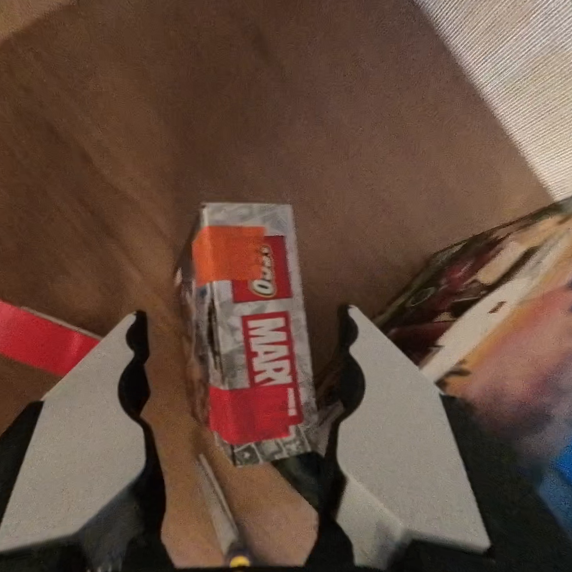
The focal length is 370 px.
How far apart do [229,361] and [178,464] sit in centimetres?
16.7

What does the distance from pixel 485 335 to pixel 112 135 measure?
300 mm

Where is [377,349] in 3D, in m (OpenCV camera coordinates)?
(0.026, 0.020, 0.110)

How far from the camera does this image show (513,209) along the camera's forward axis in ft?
1.417

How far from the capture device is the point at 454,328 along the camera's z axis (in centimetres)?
21.9

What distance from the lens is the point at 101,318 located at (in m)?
0.272

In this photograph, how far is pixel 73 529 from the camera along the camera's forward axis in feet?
0.171

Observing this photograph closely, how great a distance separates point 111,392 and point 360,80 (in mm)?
391

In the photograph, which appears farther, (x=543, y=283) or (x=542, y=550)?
(x=543, y=283)

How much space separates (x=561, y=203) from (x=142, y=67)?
32.7 cm

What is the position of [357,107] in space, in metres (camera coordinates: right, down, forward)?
(0.061, -0.160, 0.386)

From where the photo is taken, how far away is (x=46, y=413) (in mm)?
76

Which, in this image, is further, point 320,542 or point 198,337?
point 198,337

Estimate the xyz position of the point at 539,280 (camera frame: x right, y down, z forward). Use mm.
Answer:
(125, 1, 205)

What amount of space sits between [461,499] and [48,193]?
32.2 centimetres

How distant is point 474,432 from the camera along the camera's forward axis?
8.2cm

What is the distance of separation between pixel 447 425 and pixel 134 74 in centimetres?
34.9

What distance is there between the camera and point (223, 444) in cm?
16.8

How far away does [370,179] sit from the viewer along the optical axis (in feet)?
1.241

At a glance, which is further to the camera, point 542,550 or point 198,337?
point 198,337

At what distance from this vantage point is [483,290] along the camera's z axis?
23.8cm
